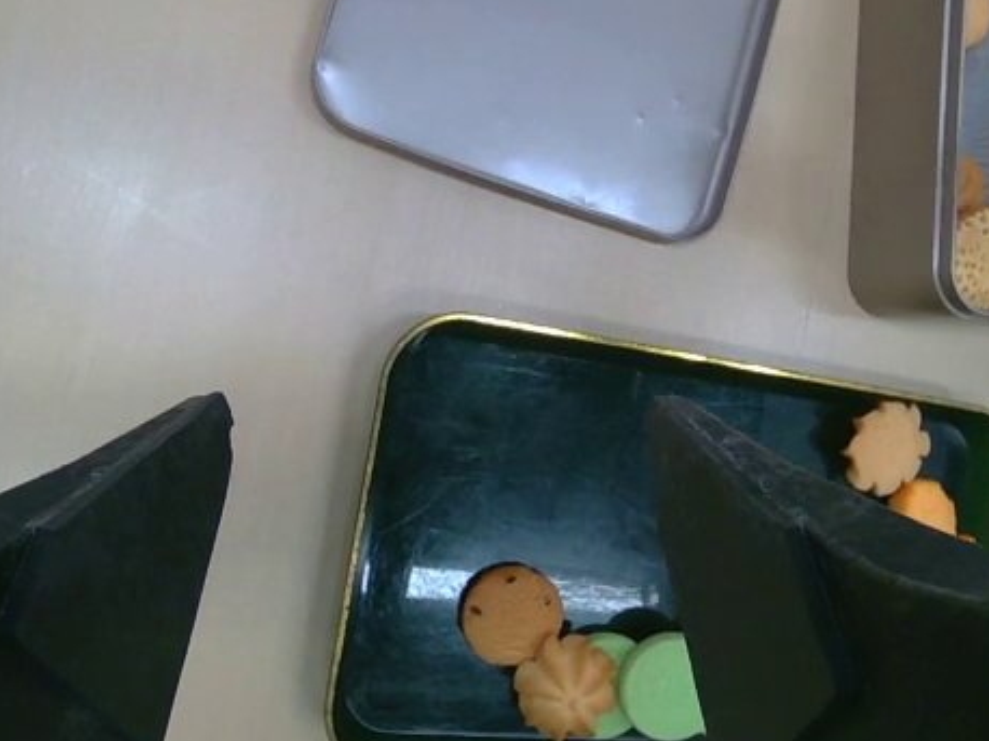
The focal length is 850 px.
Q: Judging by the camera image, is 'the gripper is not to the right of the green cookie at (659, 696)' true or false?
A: true
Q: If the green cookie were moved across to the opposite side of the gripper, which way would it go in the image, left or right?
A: left
